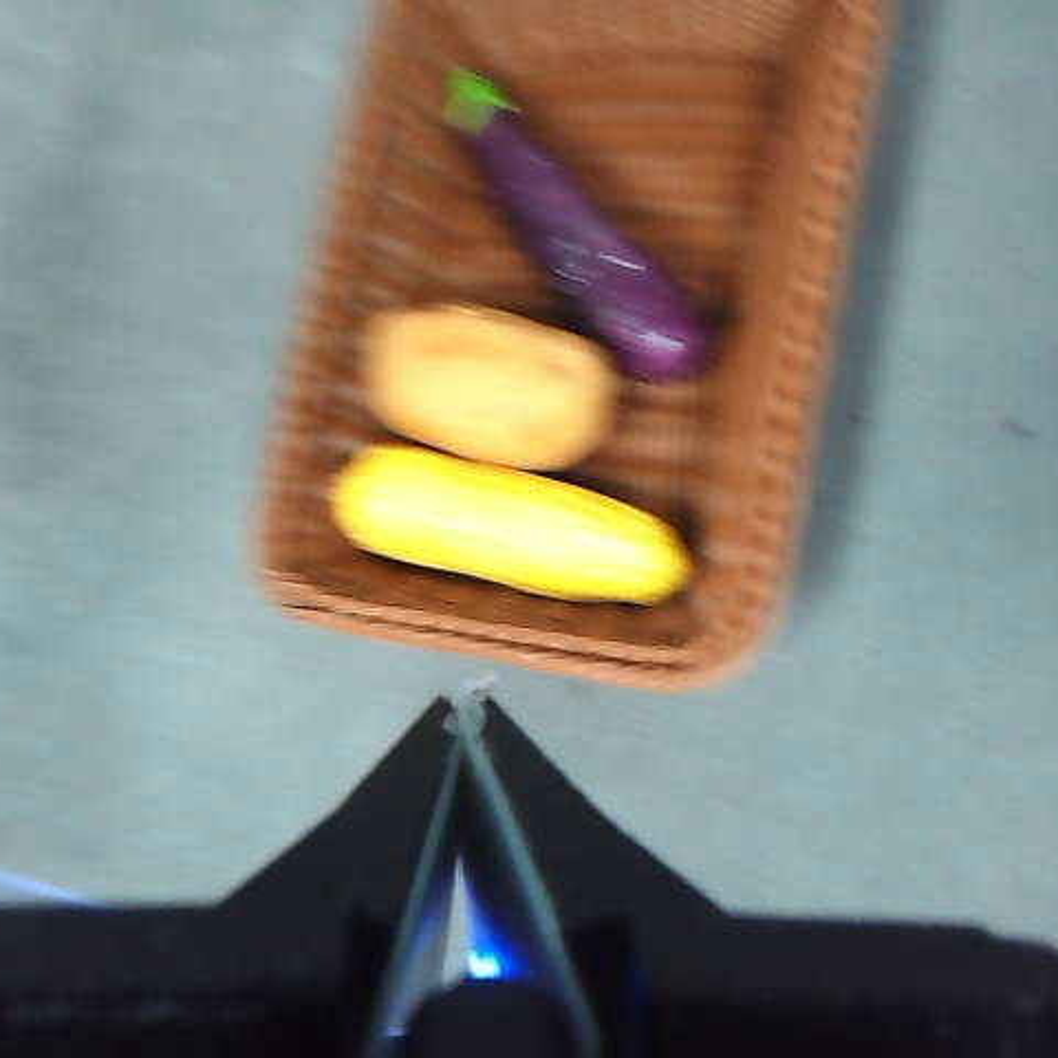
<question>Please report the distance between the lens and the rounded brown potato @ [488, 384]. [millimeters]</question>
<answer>361mm.</answer>
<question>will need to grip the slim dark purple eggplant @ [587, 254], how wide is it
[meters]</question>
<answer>0.030m.</answer>
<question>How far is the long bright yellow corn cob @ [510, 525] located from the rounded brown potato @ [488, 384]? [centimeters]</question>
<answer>5.3cm.</answer>
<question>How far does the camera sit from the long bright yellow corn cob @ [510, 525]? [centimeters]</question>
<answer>37.0cm.</answer>
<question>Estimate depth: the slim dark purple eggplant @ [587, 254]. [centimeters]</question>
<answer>37.1cm.</answer>
